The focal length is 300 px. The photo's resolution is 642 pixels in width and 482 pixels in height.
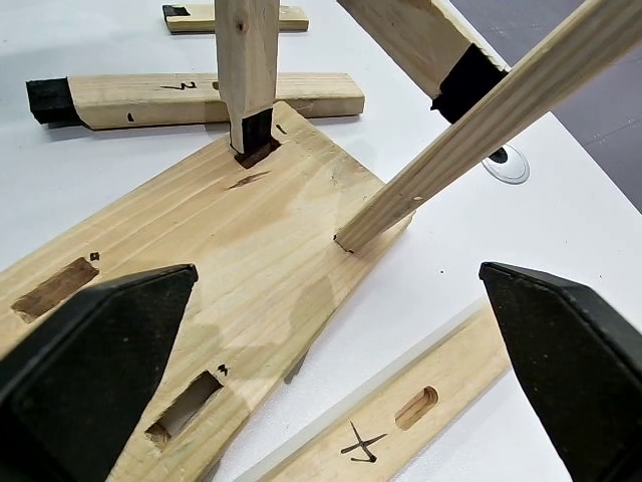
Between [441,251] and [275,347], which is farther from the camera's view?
[441,251]

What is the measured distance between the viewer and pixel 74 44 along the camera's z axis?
0.25 metres

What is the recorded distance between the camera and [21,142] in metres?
0.21

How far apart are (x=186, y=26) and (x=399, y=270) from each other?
0.953ft

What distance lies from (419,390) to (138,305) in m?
0.16

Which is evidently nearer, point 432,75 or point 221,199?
point 432,75

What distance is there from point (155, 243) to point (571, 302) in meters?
0.19

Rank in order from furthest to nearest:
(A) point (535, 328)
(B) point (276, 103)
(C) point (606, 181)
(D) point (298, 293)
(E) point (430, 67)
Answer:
(C) point (606, 181)
(B) point (276, 103)
(D) point (298, 293)
(E) point (430, 67)
(A) point (535, 328)

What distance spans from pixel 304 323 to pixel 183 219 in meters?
0.10

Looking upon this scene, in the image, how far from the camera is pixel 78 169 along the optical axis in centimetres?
20.6

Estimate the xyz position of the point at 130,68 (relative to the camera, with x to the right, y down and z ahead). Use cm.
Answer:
(-16.7, -15.5, 25.2)

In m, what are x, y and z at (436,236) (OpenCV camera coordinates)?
(0.088, -0.016, 0.254)

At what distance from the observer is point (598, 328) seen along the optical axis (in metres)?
0.06

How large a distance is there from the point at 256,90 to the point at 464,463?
10.36 inches

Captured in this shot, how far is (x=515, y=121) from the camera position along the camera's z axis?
0.366 feet

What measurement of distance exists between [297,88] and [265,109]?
6.8cm

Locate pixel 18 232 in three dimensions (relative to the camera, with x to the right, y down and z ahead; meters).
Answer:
(-0.190, -0.014, 0.183)

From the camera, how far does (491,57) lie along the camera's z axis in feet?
0.41

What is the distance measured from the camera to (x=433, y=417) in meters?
0.17

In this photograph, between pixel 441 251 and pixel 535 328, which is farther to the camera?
pixel 441 251

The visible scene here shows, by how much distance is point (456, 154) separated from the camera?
130 mm

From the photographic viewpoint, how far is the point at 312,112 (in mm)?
266

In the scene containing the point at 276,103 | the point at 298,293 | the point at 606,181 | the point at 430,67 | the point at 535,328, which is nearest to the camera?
the point at 535,328
